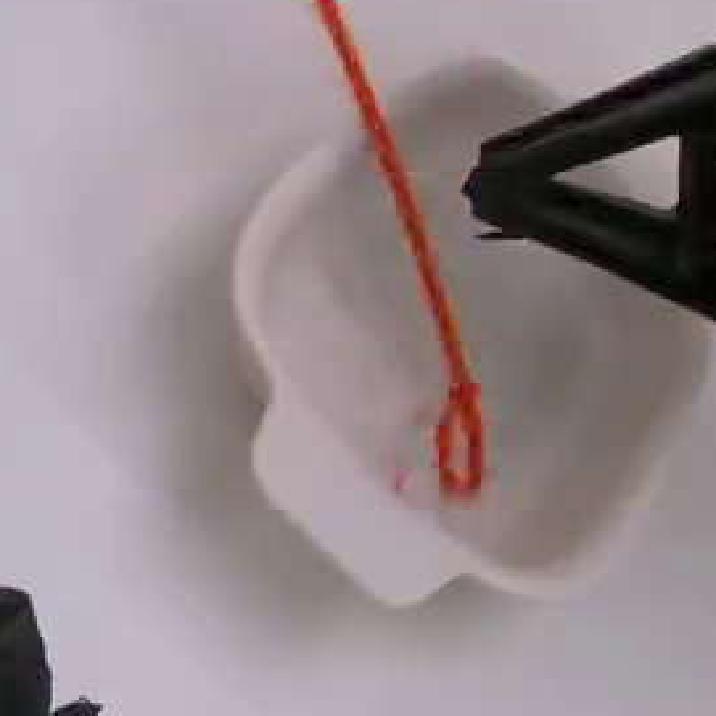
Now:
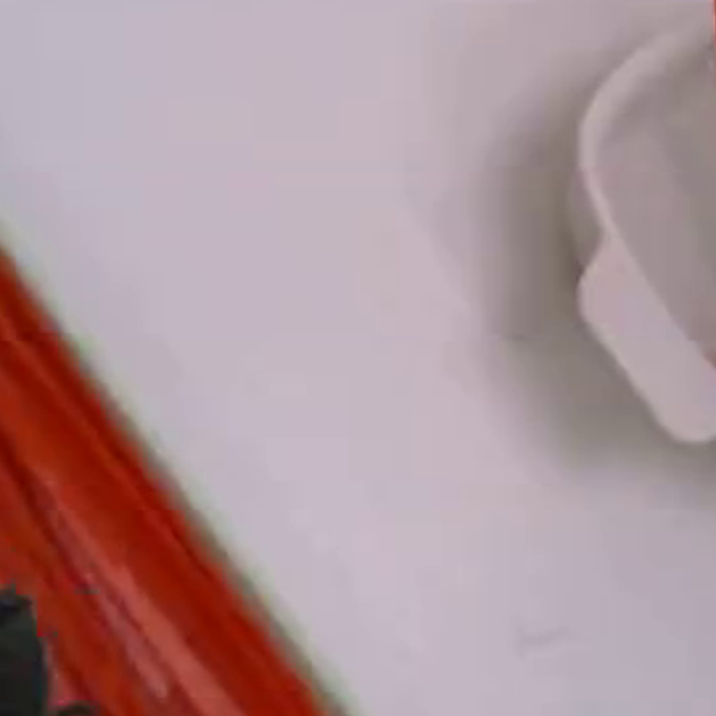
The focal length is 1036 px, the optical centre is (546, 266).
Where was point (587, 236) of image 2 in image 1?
[261, 391]
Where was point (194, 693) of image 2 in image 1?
out of view
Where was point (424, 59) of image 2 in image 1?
[50, 211]
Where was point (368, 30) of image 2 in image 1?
out of view
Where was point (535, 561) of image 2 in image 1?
out of view
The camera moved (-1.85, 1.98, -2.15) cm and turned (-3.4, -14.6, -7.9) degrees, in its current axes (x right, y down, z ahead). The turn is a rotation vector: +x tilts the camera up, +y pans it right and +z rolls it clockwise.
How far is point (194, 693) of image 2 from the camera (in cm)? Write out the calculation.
Same point in image 1: out of view, so can't triangulate
Depth ≈ 21.6 cm
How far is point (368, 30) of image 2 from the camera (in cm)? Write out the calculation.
Same point in image 1: out of view, so can't triangulate
Depth ≈ 32.8 cm
